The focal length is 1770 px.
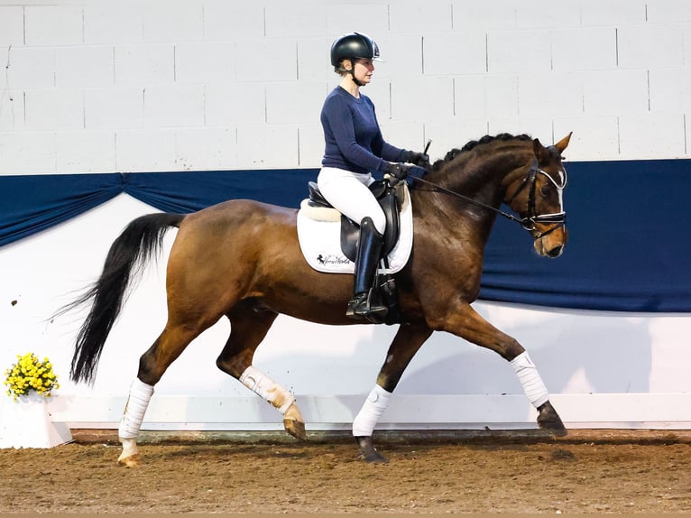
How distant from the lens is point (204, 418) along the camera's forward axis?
11305 mm

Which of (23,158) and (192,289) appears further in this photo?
(23,158)

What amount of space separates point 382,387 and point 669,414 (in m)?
1.88

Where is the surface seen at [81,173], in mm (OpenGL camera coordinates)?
(-1872, 605, -12578)

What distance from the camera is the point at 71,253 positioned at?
12.6 m

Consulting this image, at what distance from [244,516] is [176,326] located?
8.98 ft

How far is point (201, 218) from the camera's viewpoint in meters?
9.93

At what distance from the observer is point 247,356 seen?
10492 mm

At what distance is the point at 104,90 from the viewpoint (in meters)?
12.6

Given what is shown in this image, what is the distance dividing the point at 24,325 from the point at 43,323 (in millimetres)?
144

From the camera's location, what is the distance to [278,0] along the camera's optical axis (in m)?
12.3

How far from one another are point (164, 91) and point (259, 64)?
0.72 meters

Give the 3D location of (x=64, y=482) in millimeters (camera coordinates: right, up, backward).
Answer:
(-1435, -1140, -9055)

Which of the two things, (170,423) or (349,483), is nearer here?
(349,483)

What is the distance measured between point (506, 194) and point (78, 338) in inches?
104

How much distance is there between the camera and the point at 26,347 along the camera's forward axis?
495 inches

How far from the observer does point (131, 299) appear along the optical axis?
40.8 ft

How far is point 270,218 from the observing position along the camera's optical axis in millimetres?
9898

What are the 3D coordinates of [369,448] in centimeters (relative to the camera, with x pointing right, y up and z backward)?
(13, -107, -1000)

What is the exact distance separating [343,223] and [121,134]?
11.4 ft

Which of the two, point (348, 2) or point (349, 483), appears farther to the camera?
point (348, 2)
